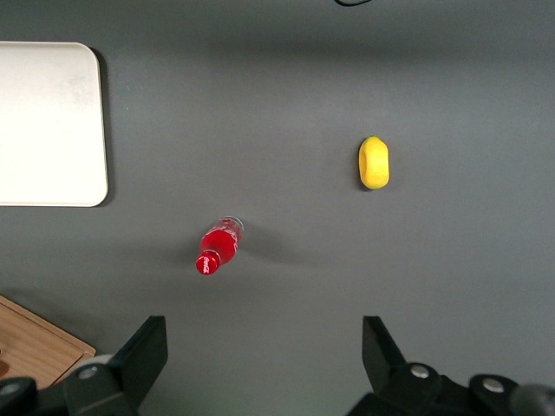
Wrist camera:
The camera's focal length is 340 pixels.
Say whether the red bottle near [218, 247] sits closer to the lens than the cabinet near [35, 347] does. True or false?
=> true
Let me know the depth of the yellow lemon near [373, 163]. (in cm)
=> 52.9
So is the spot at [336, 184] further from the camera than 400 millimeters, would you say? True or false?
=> true
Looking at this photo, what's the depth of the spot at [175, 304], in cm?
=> 62.1
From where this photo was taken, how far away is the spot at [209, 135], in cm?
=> 57.0
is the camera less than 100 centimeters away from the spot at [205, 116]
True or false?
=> true
